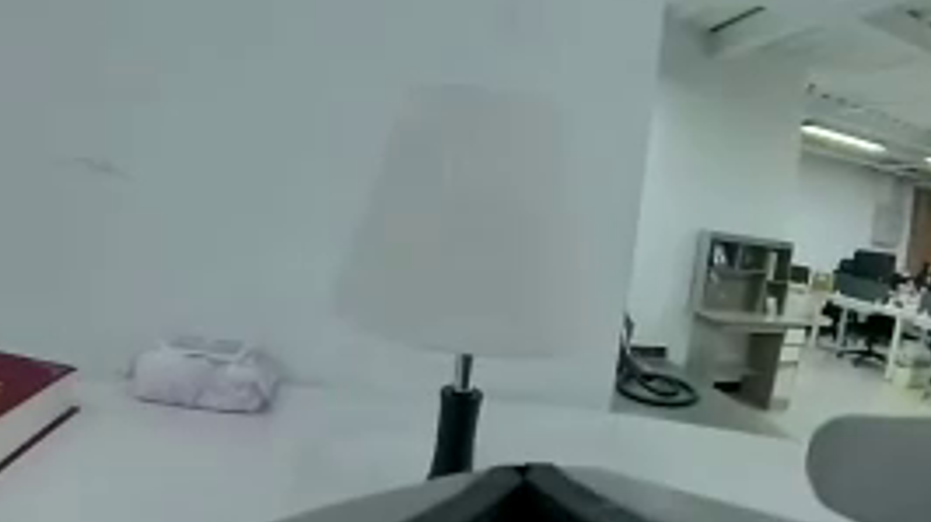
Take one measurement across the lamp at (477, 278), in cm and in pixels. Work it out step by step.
Actual span ≈ 16.5 cm
Opposite edges: (340, 285), (577, 273)
Span in the image = √((577 - 340)² + (285 - 273)²) = 237 px
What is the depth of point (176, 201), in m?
0.645
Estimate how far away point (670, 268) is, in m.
3.714
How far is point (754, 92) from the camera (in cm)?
380.6
